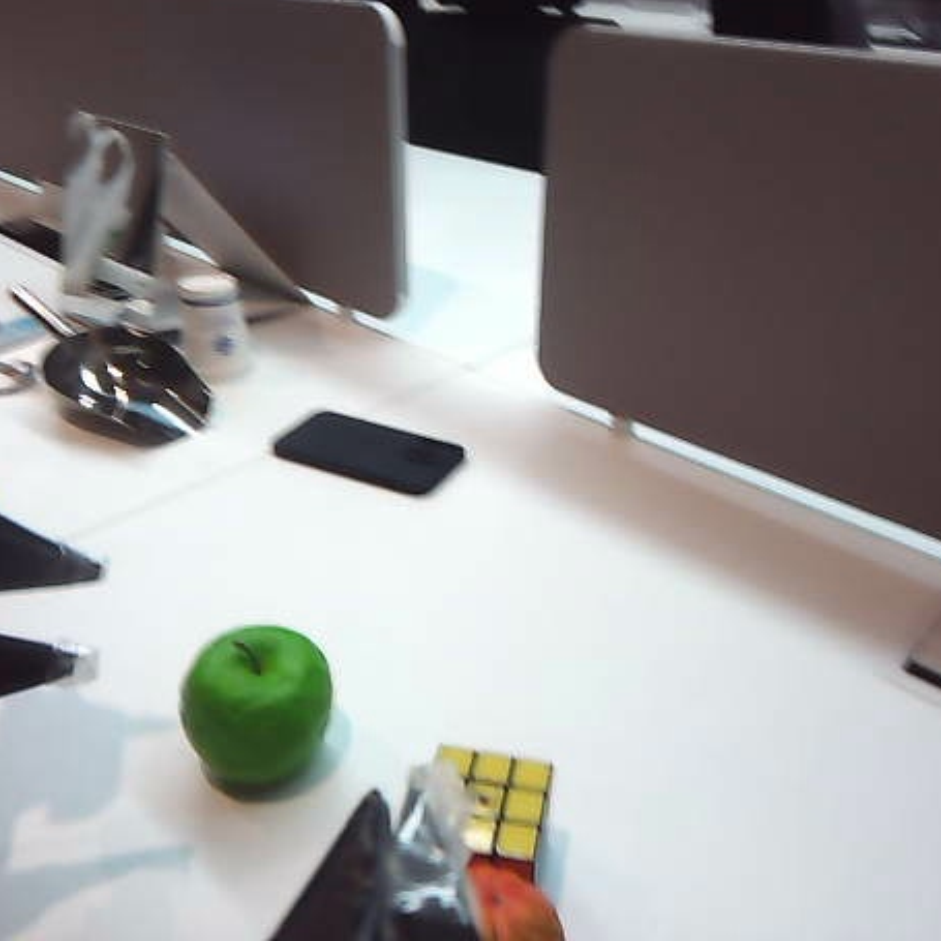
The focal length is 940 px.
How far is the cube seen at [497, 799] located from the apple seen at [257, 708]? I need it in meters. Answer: About 0.132 m.
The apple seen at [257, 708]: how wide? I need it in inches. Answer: 3.1 in or so.
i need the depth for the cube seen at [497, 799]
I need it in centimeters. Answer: I'd estimate 43.8 cm.
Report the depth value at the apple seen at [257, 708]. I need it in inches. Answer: That's 18.9 in.
